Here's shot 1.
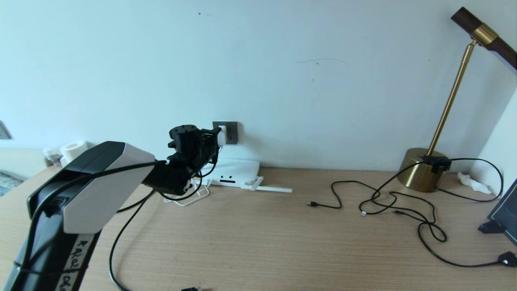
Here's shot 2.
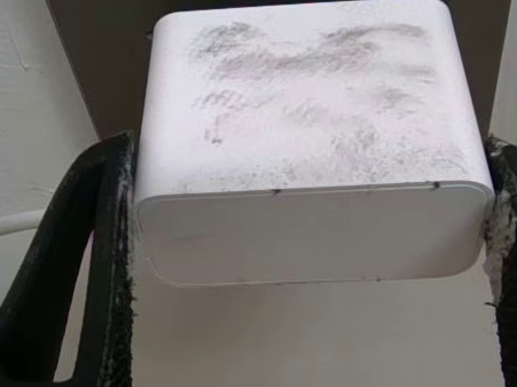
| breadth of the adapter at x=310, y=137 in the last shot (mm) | 55 |
